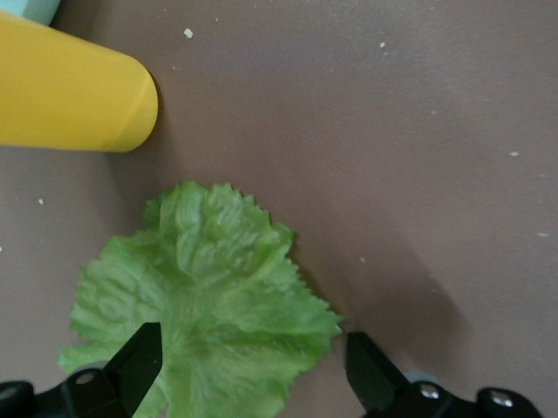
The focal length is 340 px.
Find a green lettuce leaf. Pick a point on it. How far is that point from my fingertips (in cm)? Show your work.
Where the fingertips would meet: pixel (259, 333), depth ≈ 16.4 cm
Green lettuce leaf: pixel (207, 272), depth ≈ 15.4 cm
Forward = object depth − fingertip depth = 15.4 − 16.4 = -1.0 cm
Right of the fingertips ≈ -2.3 cm
Down from the fingertips ≈ -3.2 cm
Distance = √(forward² + right² + down²) = √((-1.0)² + (-2.3)² + (-3.2)²) = 4.1 cm
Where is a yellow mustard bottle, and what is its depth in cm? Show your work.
Location: (74, 93)
Opposite edges: (75, 149), (79, 39)
Apparent size = √((79 − 75)² + (149 − 39)²) = 110 px
True size ≈ 4.4 cm
Depth = focal length × true size ÷ apparent size = 340 × 4.4 ÷ 110 = 13.6 cm
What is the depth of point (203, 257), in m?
0.15
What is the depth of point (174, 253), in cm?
16.1
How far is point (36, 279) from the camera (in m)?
0.22
